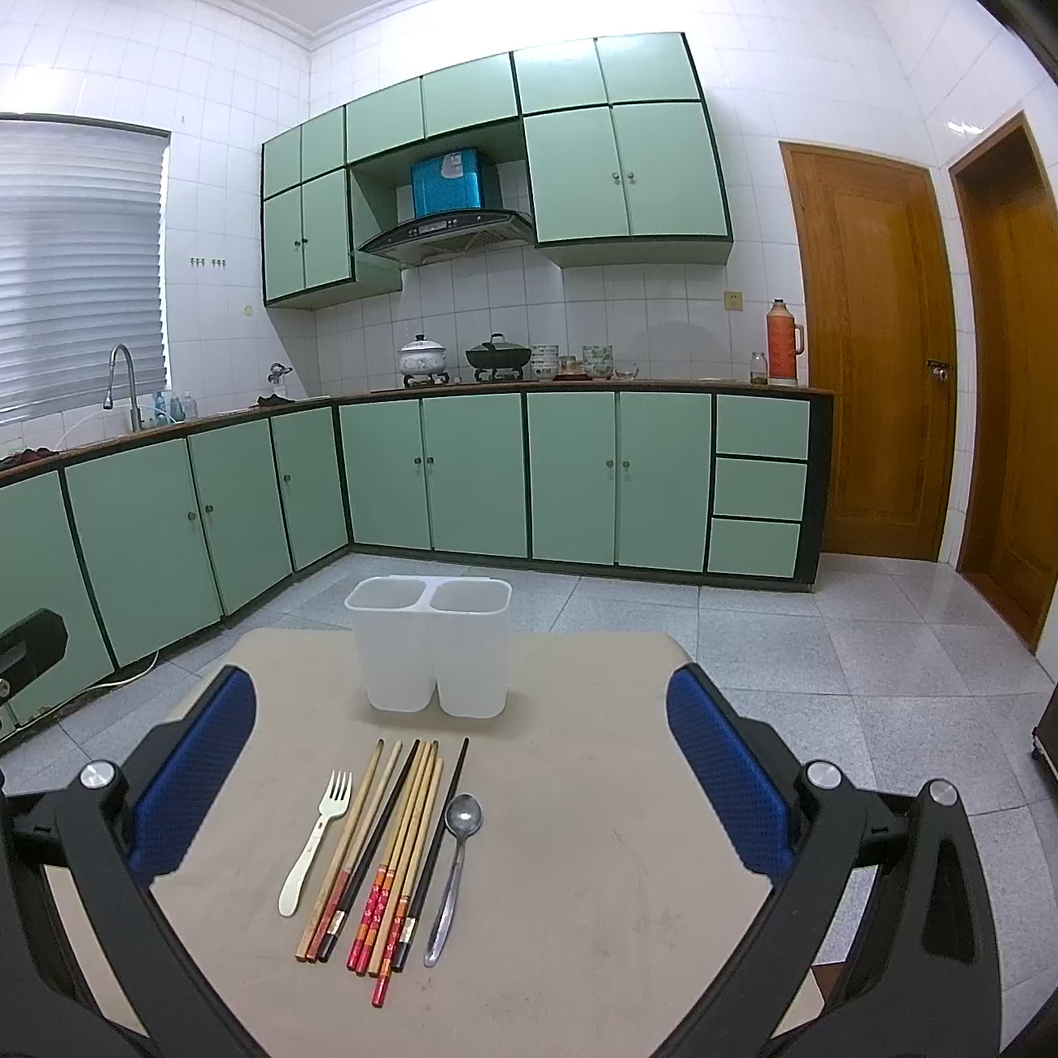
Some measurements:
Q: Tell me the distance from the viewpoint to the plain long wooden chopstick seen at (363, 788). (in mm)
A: Measured from the camera, the plain long wooden chopstick seen at (363, 788) is 378 mm away.
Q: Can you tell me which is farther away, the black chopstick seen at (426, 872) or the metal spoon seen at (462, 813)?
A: Between the black chopstick seen at (426, 872) and the metal spoon seen at (462, 813), the one lying at greater depth is the metal spoon.
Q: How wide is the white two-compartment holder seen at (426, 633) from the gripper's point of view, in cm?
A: Edge to edge, the white two-compartment holder seen at (426, 633) spans 14.3 cm.
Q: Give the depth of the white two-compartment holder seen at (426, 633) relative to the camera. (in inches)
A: The estimated depth of the white two-compartment holder seen at (426, 633) from the camera is 17.5 in.
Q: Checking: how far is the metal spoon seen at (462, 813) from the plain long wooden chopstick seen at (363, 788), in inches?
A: The estimated distance from the plain long wooden chopstick seen at (363, 788) to the metal spoon seen at (462, 813) is 3.5 in.
